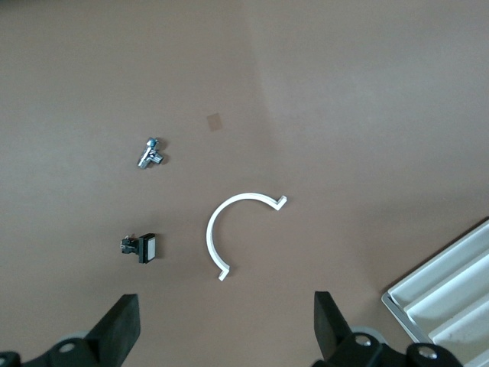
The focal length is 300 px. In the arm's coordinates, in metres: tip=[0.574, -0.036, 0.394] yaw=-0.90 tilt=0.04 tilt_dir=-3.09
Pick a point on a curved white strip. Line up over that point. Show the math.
Curved white strip: at (265, 199)
Spot straight below the gripper: (245, 195)
Gap right in the image: about 0.037 m
Gap up in the image: about -0.005 m
Image right, in the arm's axes = (cos(yaw), sin(yaw)) = (cos(-0.90), sin(-0.90)) = (0.622, -0.783)
Image up, in the arm's axes = (-sin(yaw), cos(yaw)) = (0.783, 0.622)
Move = gap right * image right + gap up * image up = 0.037 * (0.622, -0.783) + (-0.005) * (0.783, 0.622) = (0.019, -0.032) m
Target = tip + move = (0.574, -0.036) + (0.019, -0.032) = (0.593, -0.068) m
Length of the move = sqrt(0.019^2 + (-0.032)^2) = 0.037 m
Lined up to begin with (within 0.02 m)? 0.037 >= 0.02, so no
